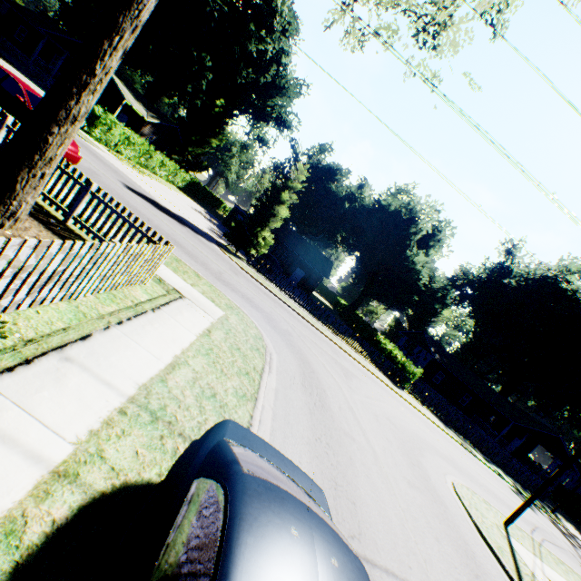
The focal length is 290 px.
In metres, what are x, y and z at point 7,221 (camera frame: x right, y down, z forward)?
(-5.30, -1.30, 5.45)

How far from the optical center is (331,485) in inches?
233

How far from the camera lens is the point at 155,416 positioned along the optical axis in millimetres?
4129

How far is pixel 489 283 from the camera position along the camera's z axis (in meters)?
60.4

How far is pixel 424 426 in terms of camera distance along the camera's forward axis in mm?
18406

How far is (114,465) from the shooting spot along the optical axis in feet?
10.4

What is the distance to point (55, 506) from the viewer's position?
8.33ft

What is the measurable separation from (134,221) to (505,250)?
236 ft

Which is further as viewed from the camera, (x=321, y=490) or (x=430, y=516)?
(x=430, y=516)

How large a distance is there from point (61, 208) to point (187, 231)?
10.6 meters

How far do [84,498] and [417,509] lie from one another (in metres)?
8.17

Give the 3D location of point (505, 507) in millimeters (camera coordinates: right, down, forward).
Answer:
(11167, 11261, 15109)

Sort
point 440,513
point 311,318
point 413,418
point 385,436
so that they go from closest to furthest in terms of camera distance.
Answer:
point 440,513, point 385,436, point 413,418, point 311,318

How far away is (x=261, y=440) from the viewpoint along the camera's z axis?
3.47 meters

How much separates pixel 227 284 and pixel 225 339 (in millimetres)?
6232

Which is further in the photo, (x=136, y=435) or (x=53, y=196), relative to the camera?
(x=53, y=196)

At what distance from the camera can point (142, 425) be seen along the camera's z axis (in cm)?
386

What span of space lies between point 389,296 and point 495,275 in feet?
95.1

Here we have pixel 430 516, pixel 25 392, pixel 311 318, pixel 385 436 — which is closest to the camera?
pixel 25 392

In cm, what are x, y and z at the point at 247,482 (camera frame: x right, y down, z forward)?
(-32, 144, 218)

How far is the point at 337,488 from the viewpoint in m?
5.93

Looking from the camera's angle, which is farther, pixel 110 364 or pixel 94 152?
pixel 94 152

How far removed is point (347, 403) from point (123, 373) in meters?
8.78
